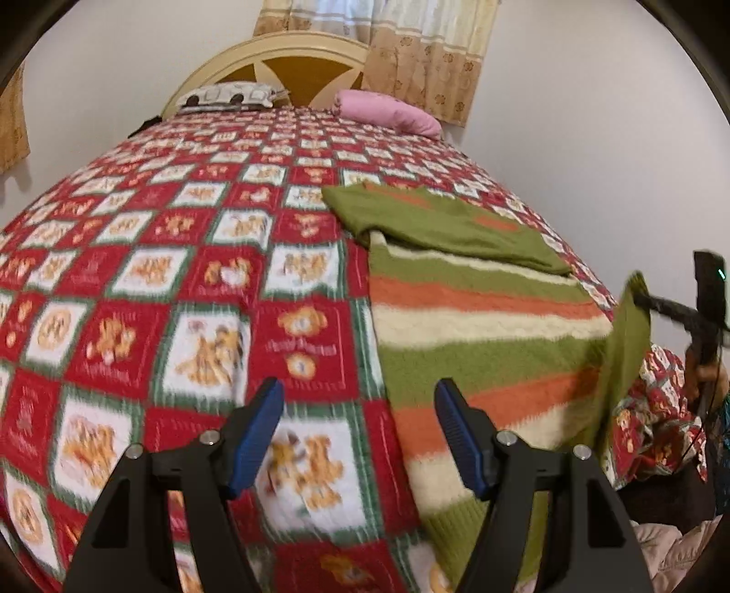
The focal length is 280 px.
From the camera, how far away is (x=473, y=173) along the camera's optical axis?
0.831 meters

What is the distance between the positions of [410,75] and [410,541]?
1.988m

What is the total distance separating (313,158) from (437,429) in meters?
0.597

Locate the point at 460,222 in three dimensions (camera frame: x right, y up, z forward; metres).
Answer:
(0.166, 0.141, 0.410)

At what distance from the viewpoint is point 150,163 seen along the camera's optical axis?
1.431 ft

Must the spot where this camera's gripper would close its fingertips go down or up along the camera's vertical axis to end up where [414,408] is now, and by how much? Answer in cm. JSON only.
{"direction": "down", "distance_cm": 3.2}

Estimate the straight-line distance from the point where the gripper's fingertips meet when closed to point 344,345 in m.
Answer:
0.081

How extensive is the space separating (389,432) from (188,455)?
0.445 ft

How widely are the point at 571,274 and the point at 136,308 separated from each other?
0.635 m

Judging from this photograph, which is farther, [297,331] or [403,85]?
[403,85]

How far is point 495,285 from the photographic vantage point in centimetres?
30.4

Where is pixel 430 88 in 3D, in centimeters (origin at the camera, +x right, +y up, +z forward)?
(47.5, 142.5, 131.7)

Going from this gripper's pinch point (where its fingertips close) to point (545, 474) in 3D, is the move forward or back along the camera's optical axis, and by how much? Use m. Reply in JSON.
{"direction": "back", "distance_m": 0.073}

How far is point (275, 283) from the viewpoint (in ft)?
0.807

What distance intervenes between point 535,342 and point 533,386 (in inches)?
2.31

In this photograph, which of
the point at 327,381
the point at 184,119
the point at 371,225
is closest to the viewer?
the point at 327,381

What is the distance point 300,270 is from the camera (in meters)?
0.266

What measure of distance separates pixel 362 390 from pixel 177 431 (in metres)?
0.132

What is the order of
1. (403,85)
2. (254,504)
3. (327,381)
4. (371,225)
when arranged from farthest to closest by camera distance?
1. (403,85)
2. (371,225)
3. (327,381)
4. (254,504)

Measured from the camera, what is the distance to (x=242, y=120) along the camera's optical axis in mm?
853

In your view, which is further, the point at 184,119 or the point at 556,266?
the point at 184,119

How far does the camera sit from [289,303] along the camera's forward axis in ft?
0.751

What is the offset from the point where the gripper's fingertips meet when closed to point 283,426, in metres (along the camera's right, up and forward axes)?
(-0.045, -0.035, 0.025)

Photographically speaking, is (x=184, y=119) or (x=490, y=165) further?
(x=490, y=165)

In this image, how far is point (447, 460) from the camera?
15.9 cm

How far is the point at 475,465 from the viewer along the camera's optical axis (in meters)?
0.067

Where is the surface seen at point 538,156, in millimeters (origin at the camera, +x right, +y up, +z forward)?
(1217, 1036, 1366)
